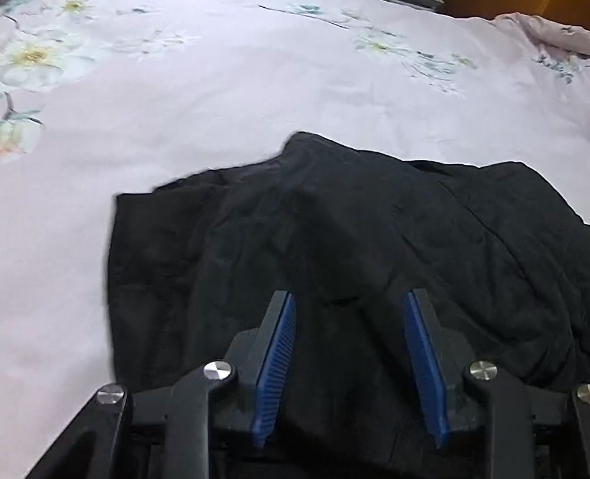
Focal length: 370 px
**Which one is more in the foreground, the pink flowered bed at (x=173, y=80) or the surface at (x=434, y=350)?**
the surface at (x=434, y=350)

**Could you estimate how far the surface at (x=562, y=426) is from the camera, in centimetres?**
approximately 5.7 cm

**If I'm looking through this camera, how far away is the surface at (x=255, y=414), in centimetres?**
approximately 7.4 cm

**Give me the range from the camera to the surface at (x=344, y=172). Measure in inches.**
approximately 9.0 in

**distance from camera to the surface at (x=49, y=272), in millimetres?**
approximately 215 mm

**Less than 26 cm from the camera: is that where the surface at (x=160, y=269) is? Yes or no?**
yes

